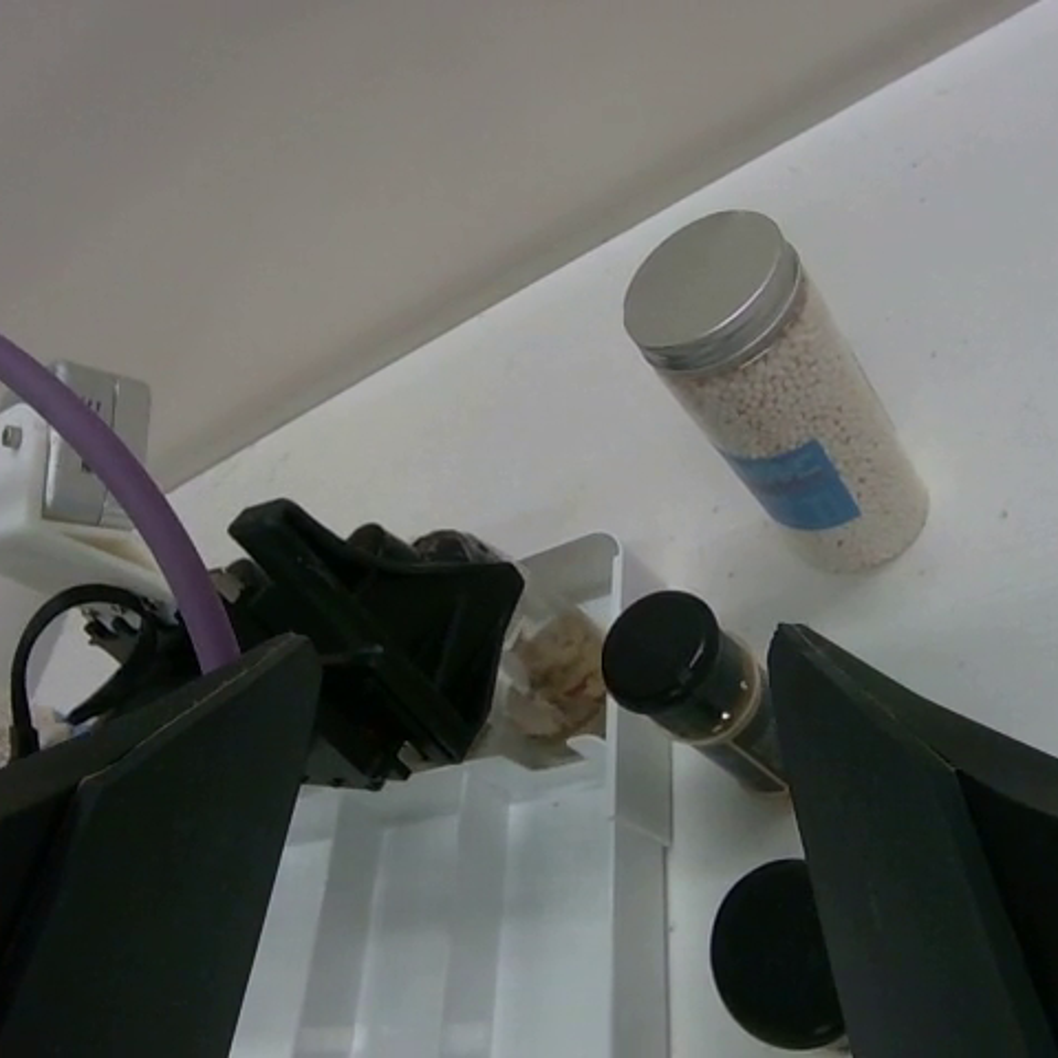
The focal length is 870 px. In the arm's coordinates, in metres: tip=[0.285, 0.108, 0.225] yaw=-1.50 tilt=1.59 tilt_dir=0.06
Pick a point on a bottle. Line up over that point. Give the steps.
Bottle: pixel (677, 671)
Going straight down, the gripper lands at: (929, 937)
Gap right in the image ≈ -0.026 m
Gap up in the image ≈ 0.056 m
Image right, in the arm's axes = (cos(yaw), sin(yaw)) = (cos(-1.50), sin(-1.50)) = (0.071, -0.997)
Image up, in the arm's axes = (-sin(yaw), cos(yaw)) = (0.997, 0.071)
Move = gap right · image right + gap up · image up = -0.026 · (0.071, -0.997) + 0.056 · (0.997, 0.071) = (0.054, 0.030) m
Target = tip + move = (0.285, 0.108) + (0.054, 0.030) = (0.339, 0.138) m
Length of the move = √(0.054² + 0.030²) = 0.062 m
Already lined up (within 0.02 m)? 0.062 ≥ 0.02, so no
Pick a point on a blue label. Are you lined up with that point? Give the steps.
Blue label: pixel (799, 486)
Going straight down, the gripper lands at: (929, 937)
Gap right in the image ≈ 0.013 m, after correcting for the viewing angle (in raw pixels, the point is left of the landing spot)
Gap up in the image ≈ 0.136 m
Image right, in the arm's axes = (cos(yaw), sin(yaw)) = (cos(-1.50), sin(-1.50)) = (0.071, -0.997)
Image up, in the arm's axes = (-sin(yaw), cos(yaw)) = (0.997, 0.071)
Move = gap right · image right + gap up · image up = 0.013 · (0.071, -0.997) + 0.136 · (0.997, 0.071) = (0.137, -0.003) m
Target = tip + move = (0.285, 0.108) + (0.137, -0.003) = (0.422, 0.105) m
Length of the move = √(0.137² + (-0.003)²) = 0.137 m
Lined up (within 0.02 m)? 0.137 ≥ 0.02, so no
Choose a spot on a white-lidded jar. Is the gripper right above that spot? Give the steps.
White-lidded jar: pixel (730, 320)
Going straight down, the gripper lands at: (929, 937)
Gap right in the image ≈ 0.027 m, after correcting for the viewing angle (in raw pixels, the point is left of the landing spot)
Gap up in the image ≈ 0.135 m
Image right, in the arm's axes = (cos(yaw), sin(yaw)) = (cos(-1.50), sin(-1.50)) = (0.071, -0.997)
Image up, in the arm's axes = (-sin(yaw), cos(yaw)) = (0.997, 0.071)
Move = gap right · image right + gap up · image up = 0.027 · (0.071, -0.997) + 0.135 · (0.997, 0.071) = (0.137, -0.017) m
Target = tip + move = (0.285, 0.108) + (0.137, -0.017) = (0.422, 0.091) m
Length of the move = √(0.137² + (-0.017)²) = 0.138 m
Lined up (within 0.02 m)? 0.138 ≥ 0.02, so no
